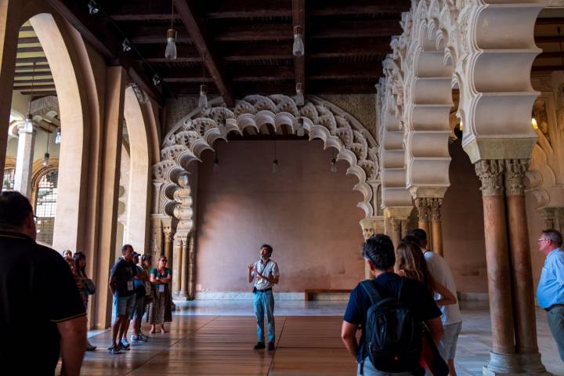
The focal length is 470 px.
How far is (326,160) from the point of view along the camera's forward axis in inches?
585

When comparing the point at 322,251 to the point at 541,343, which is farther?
the point at 322,251

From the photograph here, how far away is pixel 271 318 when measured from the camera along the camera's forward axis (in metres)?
5.65

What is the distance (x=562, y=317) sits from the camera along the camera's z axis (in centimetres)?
374

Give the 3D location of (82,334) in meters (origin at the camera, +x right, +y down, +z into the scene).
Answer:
(-0.71, 0.52, 1.68)

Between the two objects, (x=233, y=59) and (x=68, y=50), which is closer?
(x=68, y=50)

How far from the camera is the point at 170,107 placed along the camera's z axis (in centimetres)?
1083

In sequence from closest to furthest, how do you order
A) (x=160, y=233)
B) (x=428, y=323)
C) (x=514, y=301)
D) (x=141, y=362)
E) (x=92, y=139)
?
(x=428, y=323) < (x=514, y=301) < (x=141, y=362) < (x=92, y=139) < (x=160, y=233)

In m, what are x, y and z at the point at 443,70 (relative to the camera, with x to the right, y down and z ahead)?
(2.19, -1.59, 6.43)

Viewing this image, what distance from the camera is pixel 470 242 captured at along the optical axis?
13.5 metres

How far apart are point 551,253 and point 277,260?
1080 centimetres

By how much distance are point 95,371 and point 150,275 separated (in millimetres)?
3191

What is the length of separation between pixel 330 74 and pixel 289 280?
22.9ft

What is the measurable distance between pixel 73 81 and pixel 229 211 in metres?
8.05

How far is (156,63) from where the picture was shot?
9.41 metres

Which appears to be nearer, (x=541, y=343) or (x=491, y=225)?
(x=491, y=225)

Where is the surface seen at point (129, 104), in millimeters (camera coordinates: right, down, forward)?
(-3120, -1709, 9719)

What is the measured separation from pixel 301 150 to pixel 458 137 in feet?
15.2

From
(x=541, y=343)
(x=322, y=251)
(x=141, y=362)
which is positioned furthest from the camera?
(x=322, y=251)

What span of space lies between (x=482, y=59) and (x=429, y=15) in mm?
1682

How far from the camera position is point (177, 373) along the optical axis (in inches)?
178

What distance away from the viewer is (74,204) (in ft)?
23.4

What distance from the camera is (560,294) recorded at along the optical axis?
373 cm
